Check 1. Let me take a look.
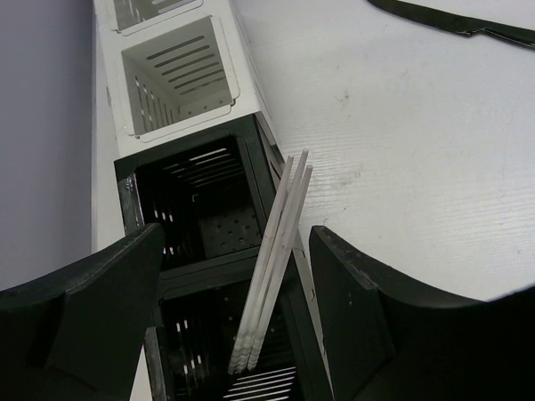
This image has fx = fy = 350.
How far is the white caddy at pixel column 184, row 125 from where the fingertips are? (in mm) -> Roughly 114 mm.
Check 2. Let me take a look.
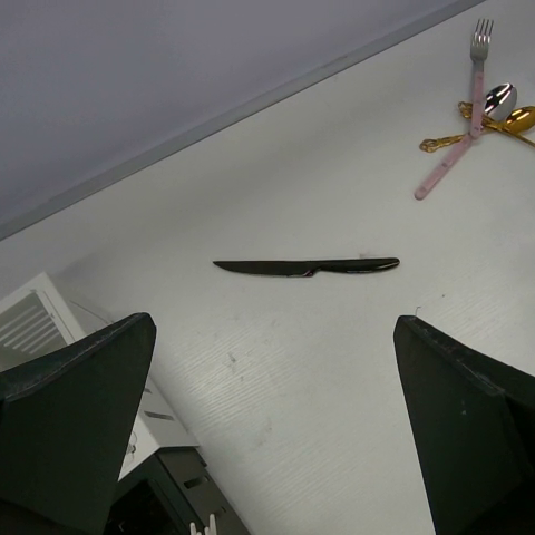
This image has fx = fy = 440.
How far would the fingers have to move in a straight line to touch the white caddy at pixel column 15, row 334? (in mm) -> Roughly 348 mm.
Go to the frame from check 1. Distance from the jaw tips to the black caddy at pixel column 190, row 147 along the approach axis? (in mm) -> Roughly 90 mm.
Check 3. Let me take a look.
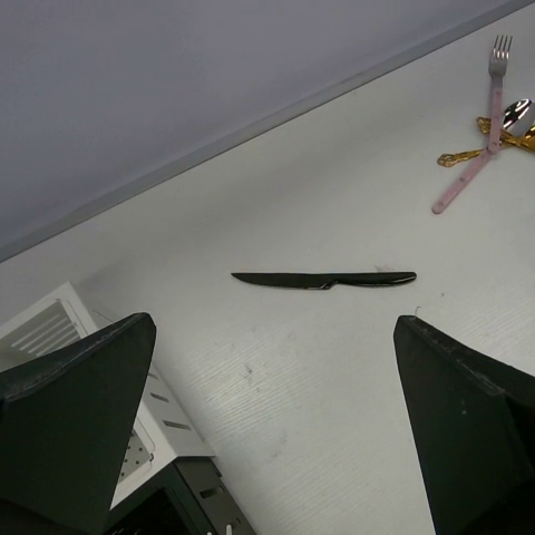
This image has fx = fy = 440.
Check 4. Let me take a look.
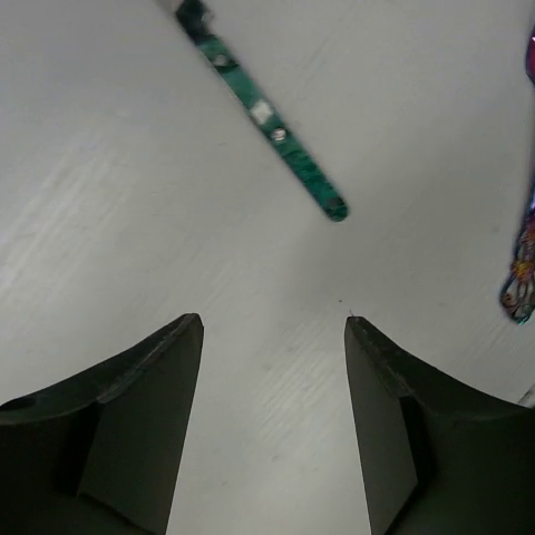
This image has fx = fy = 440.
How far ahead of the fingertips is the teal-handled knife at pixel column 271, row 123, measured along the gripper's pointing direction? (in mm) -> Roughly 126 mm.
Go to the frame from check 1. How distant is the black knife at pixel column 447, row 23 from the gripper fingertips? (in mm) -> Roughly 336 mm.
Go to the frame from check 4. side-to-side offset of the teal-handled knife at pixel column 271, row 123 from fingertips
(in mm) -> Left by 4 mm.
